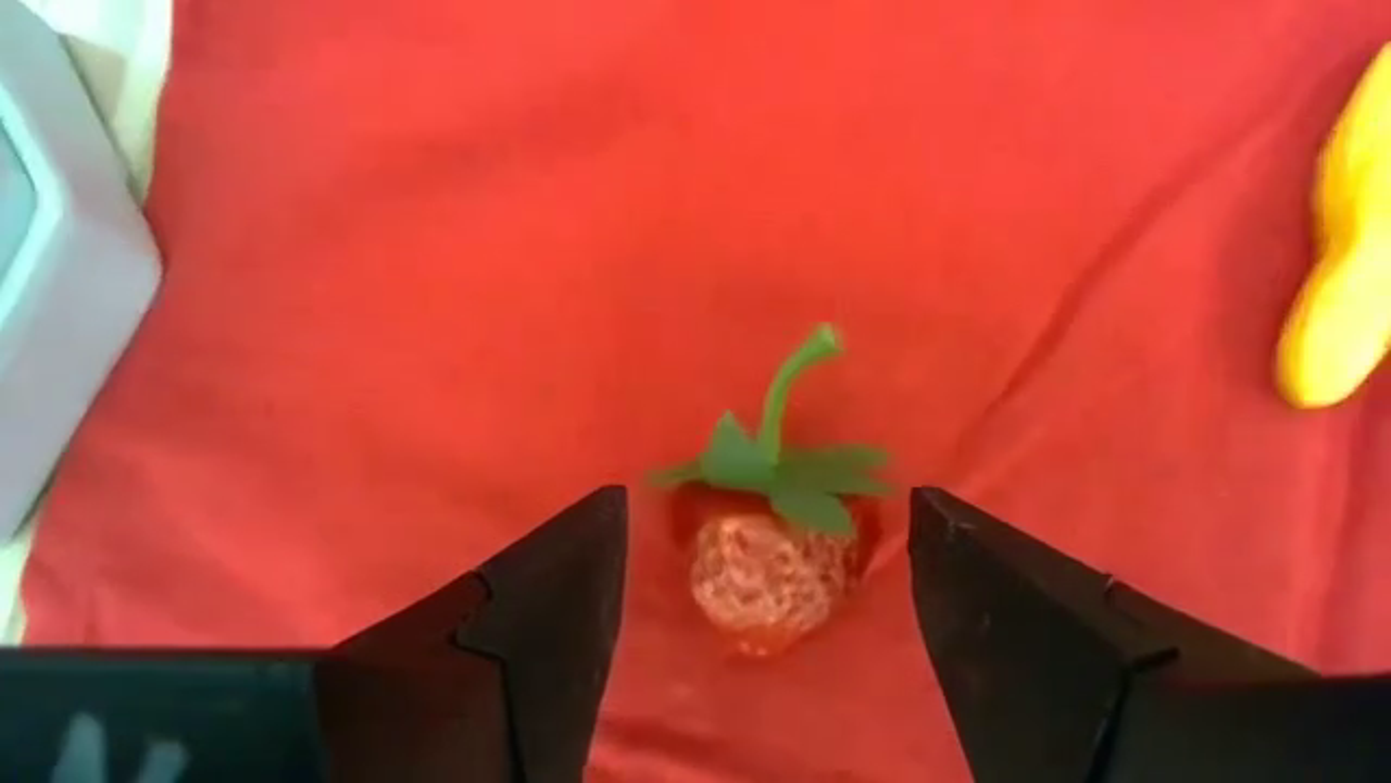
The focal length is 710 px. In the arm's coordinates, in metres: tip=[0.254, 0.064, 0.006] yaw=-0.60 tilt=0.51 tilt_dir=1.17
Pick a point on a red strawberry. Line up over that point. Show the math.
Red strawberry: at (766, 570)
Spot straight below the gripper: (767, 521)
Gap right in the picture ~ 0.000 m
Gap up in the picture ~ -0.007 m
Picture right, in the arm's axes = (cos(yaw), sin(yaw)) = (cos(-0.60), sin(-0.60)) = (0.825, -0.565)
Picture up, in the arm's axes = (-sin(yaw), cos(yaw)) = (0.565, 0.825)
Move = gap right * picture right + gap up * picture up = 0.000 * (0.825, -0.565) + (-0.007) * (0.565, 0.825) = (-0.004, -0.006) m
Target = tip + move = (0.254, 0.064) + (-0.004, -0.006) = (0.250, 0.058) m
Distance to move = sqrt((-0.004)**2 + (-0.006)**2) = 0.007 m
Already lined up (within 0.02 m)? 0.007 < 0.02, so yes
